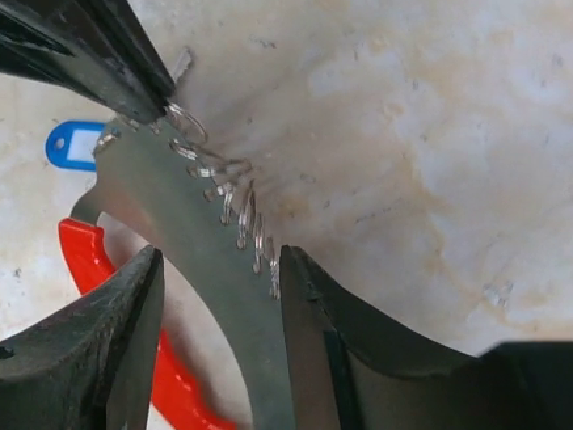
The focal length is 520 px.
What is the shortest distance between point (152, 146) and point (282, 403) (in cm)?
11.5

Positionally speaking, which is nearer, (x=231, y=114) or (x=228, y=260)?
(x=228, y=260)

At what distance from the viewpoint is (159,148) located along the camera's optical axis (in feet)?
0.569

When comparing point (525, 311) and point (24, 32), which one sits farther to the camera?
point (525, 311)

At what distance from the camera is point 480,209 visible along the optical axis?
21.2cm

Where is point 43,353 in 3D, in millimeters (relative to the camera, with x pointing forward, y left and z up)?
(72, 35, -20)

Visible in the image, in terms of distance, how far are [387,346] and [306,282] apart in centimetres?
3.5

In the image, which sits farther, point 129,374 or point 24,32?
point 24,32

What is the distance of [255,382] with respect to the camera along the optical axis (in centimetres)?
21.2

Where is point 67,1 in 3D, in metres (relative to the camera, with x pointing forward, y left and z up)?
(0.107, 0.048, 0.047)

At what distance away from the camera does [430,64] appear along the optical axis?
0.695 feet

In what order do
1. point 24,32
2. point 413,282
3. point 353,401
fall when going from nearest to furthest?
point 353,401
point 24,32
point 413,282

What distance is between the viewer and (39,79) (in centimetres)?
14.1

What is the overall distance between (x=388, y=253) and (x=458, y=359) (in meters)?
0.142

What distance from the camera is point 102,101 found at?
148mm

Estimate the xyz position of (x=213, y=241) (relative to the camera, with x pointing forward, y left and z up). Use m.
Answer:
(0.189, 0.027, -0.010)

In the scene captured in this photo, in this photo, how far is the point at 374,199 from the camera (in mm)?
213

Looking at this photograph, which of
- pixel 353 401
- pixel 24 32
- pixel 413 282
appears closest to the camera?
pixel 353 401

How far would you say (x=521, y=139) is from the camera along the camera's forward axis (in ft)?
0.691

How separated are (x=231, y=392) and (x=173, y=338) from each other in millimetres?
33

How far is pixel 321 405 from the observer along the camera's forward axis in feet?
0.298

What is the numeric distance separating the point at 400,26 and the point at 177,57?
0.310 ft

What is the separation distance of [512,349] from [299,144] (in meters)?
0.180
